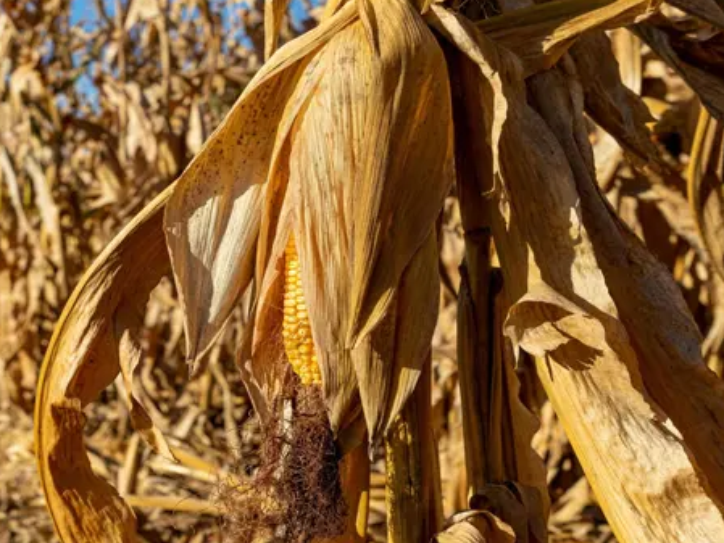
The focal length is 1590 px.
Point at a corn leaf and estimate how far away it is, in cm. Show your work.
Position in the image: (233, 194)
Opposite edges: (187, 352), (349, 4)
Apparent span = √((349 - 187)² + (352 - 4)²) = 384 px
True span ≈ 18.5 cm
Distance from the camera = focal length × true span / apparent span = 1590 × 18.5 / 384 = 76.6 cm
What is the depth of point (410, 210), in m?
0.72
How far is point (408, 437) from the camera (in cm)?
74.7
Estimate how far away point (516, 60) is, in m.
0.73
